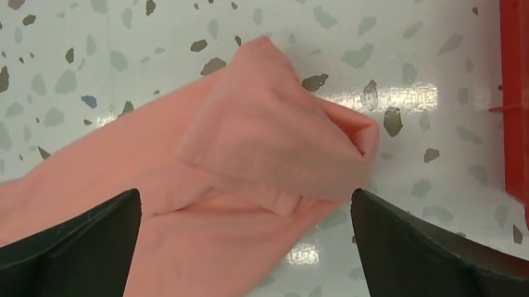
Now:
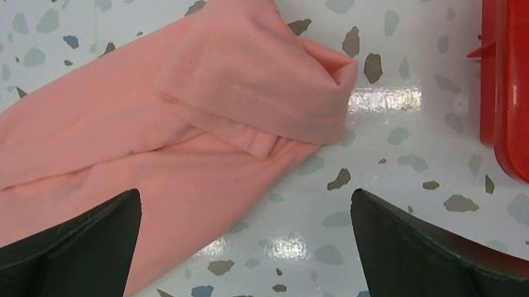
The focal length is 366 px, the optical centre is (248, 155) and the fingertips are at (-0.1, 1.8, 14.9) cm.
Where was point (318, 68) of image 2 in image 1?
[338, 131]
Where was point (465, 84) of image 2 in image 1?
[487, 135]
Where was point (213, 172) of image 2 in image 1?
[238, 229]
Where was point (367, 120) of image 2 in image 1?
[389, 173]
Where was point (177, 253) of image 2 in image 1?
out of view
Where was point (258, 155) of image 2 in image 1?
[281, 213]
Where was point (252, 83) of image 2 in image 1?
[272, 146]
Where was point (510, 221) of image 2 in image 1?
out of view
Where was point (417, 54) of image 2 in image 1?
[437, 106]
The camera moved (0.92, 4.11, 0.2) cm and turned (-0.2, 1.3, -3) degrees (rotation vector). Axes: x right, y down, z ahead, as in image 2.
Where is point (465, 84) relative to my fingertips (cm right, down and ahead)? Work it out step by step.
Match in image 1: (487, 135)
Lens distortion: small
With the camera's turn undone = (487, 135) rotated by (0.2, -1.3, 3) degrees = (476, 146)
Shift in y = 146 - 84 = 62 px
Pixels from centre = 146 - 155 = -9 px
Depth = (focal length * move down - pixels from centre * move ahead) / shift = (366 * 4.11 - (-9) * 0.2) / 62 = (1504.26 - (-1.8)) / 62 = 1506.06 / 62 = 24.3 cm
Right of the camera ~ 14.7 cm
Down from the camera ~ -4.8 cm
From the fingertips = (right, down, depth) - fingertips = (14.7, -4.8, 24.3) - (-0.1, 1.8, 14.9) = (14.8, -6.6, 9.4) cm
Between the fingers? no
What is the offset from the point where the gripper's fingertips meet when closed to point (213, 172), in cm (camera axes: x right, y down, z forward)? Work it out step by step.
Match in image 1: (238, 229)
Lens distortion: small
With the camera's turn undone = (238, 229) rotated by (0.2, -1.3, 3) degrees = (226, 227)
Shift in y = 227 - 172 = 55 px
Pixels from centre = 227 - 155 = 72 px
Depth = (focal length * move down - pixels from centre * move ahead) / shift = (366 * 4.11 - 72 * 0.2) / 55 = (1504.26 - 14.4) / 55 = 1489.86 / 55 = 27.1 cm
Right of the camera = (x - centre x) * depth / focal length = (213 - 248) * 27.1 / 366 = -2.6 cm
Down from the camera = (y - centre y) * depth / focal length = (172 - 155) * 27.1 / 366 = 1.3 cm
From the fingertips = (right, down, depth) - fingertips = (-2.6, 1.3, 27.1) - (-0.1, 1.8, 14.9) = (-2.5, -0.5, 12.2) cm
Between the fingers? no
